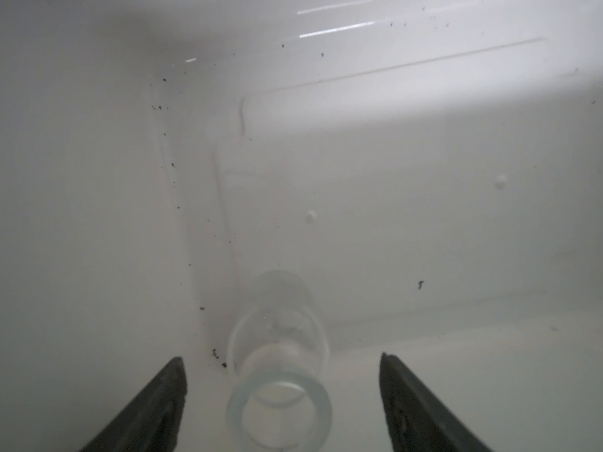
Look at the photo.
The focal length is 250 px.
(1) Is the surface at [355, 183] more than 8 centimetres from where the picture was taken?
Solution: Yes
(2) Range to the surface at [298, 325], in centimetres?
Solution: Approx. 16.5 centimetres
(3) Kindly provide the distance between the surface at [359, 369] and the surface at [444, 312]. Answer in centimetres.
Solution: Approx. 6.5 centimetres
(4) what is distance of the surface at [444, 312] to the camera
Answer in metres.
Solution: Approx. 0.171 metres
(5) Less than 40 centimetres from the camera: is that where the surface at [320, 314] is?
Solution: Yes
